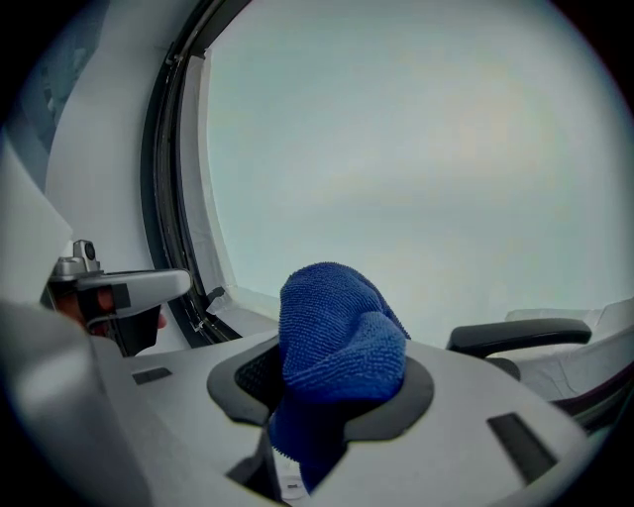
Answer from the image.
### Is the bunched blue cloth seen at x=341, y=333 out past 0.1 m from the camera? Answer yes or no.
No.

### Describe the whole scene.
A fisheye view with dark corners looks over a light-coloured gripper body with dark jaws, which have a bunched blue cloth between them. Behind it is a large, plain pale surface with a dark curved edge on the left. A grey and black device is partly visible at the left, and a black bar-shaped part sits at the right.

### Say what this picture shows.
A wide-angle view of a bunched blue textured cloth between the dark jaws of a light-coloured gripper, in front of a large pale surface.

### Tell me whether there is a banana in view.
No, there isn't.

